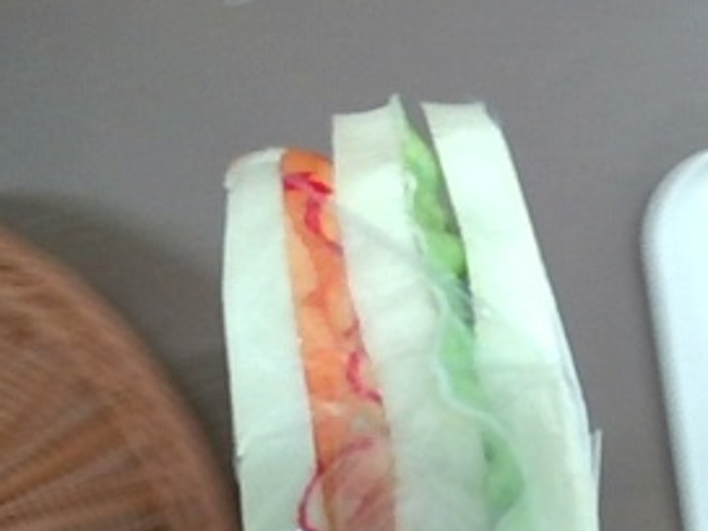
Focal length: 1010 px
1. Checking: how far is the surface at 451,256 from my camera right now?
Its depth is about 16.3 cm.
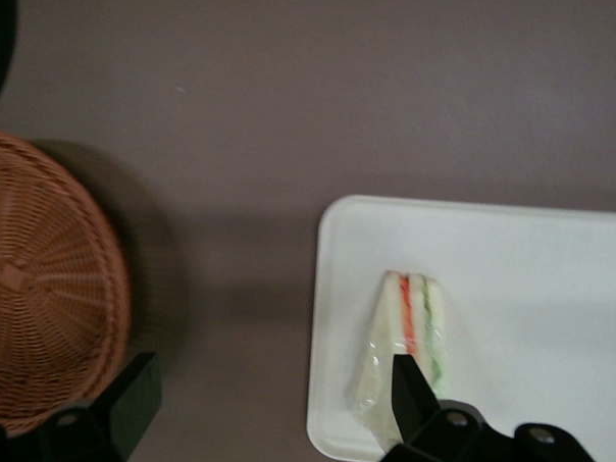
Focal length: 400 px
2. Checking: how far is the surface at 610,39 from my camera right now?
Its depth is about 30.8 cm.
